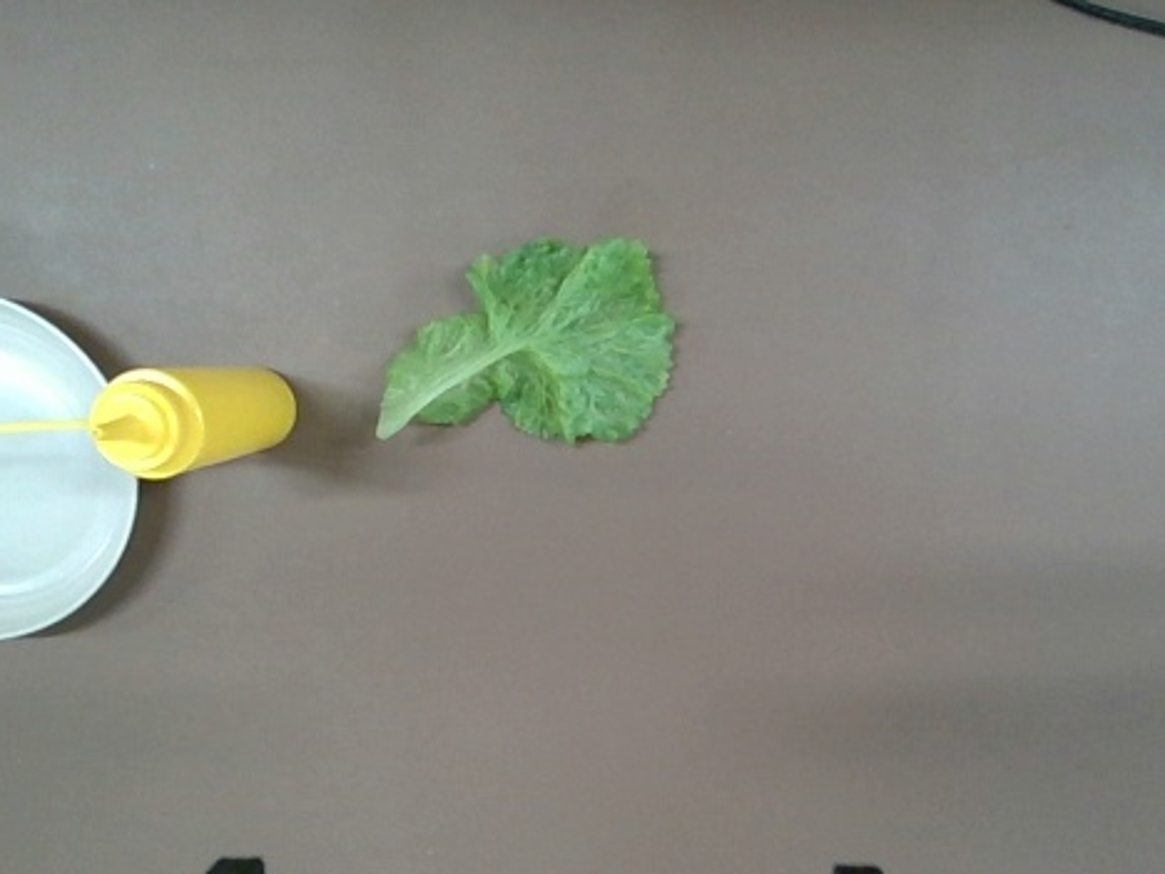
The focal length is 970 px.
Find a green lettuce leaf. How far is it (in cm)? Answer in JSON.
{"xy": [568, 339], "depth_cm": 52.5}
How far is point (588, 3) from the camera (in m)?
0.518
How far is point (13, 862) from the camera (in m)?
0.597
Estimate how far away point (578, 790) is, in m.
0.589
